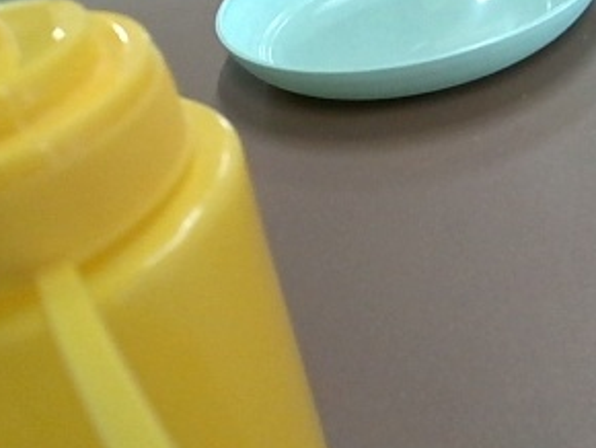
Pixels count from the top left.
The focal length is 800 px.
Which one is closer up, pixel (x=399, y=346) or pixel (x=200, y=358)?
Answer:
Pixel (x=200, y=358), by the look of it.
depth from camera for pixel (x=570, y=362)
Answer:
Approximately 21.8 cm.
What depth would a depth sensor at the camera report for pixel (x=120, y=284)?
Answer:
Somewhere near 7.1 cm.
Depth of pixel (x=387, y=434) from the viewer?
Answer:
Around 21.6 cm.
Pixel (x=163, y=340) to pixel (x=200, y=358), how far?
Answer:
I'd say 0.5 cm.
Report the depth value at pixel (x=190, y=161).
Answer:
7.9 cm.
How far back from the lens is pixel (x=163, y=340)?
Answer:
Around 7.5 cm.
